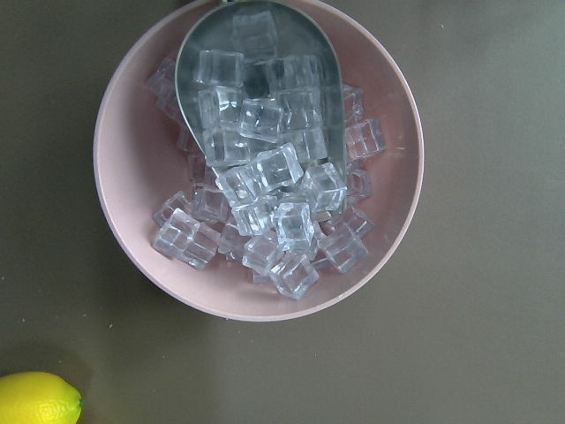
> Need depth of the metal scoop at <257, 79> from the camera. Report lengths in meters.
0.259 meters
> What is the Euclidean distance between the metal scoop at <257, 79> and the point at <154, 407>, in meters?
0.291 meters
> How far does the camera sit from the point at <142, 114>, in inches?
10.9 inches
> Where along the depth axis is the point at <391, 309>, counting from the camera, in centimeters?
35.9 centimeters
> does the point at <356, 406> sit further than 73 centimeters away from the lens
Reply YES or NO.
NO
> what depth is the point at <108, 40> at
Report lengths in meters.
0.332 meters
